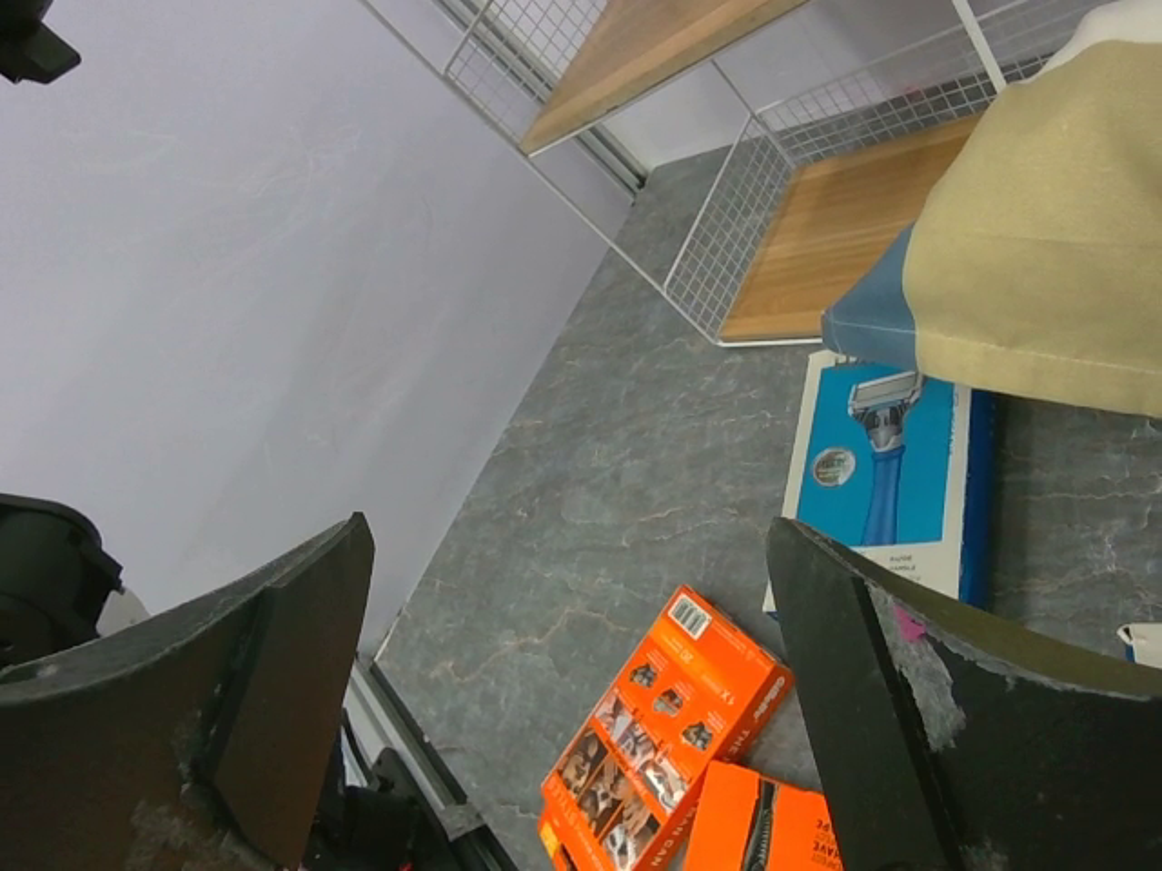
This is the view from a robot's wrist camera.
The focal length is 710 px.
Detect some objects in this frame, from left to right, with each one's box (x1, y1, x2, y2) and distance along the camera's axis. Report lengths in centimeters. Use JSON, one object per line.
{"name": "white wire shelf rack", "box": [443, 0, 1100, 347], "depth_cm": 85.3}
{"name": "orange box", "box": [539, 586, 793, 871], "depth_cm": 43.5}
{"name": "orange box", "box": [684, 762, 842, 871], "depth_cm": 37.3}
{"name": "blue razor box", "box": [783, 350, 995, 608], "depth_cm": 40.7}
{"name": "beige and blue cloth", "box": [824, 0, 1162, 416], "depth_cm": 26.9}

